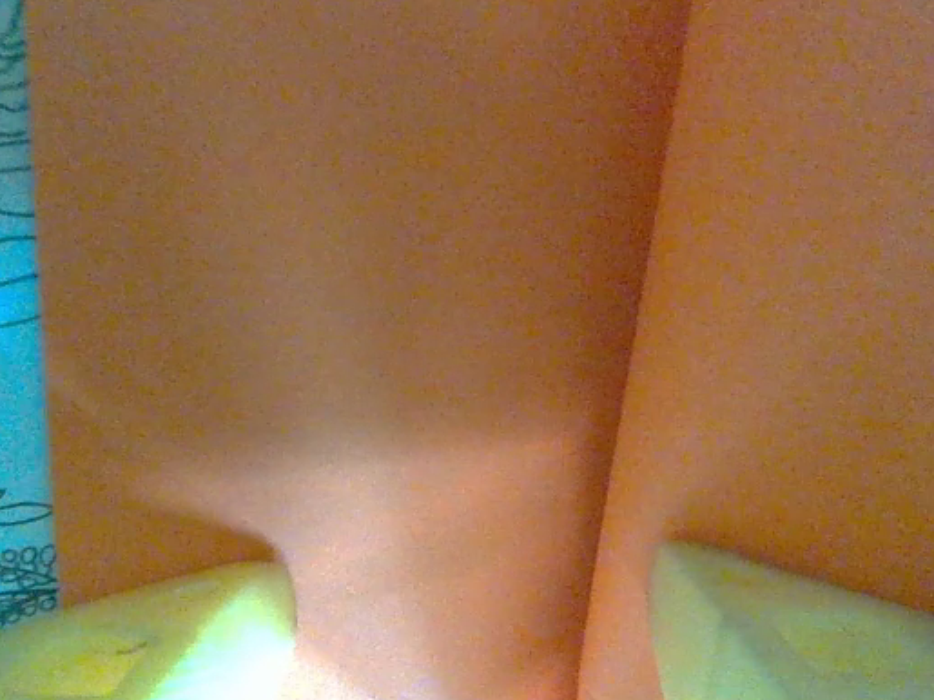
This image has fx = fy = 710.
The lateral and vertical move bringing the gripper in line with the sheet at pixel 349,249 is 0.5 inches left and 1.8 inches up.
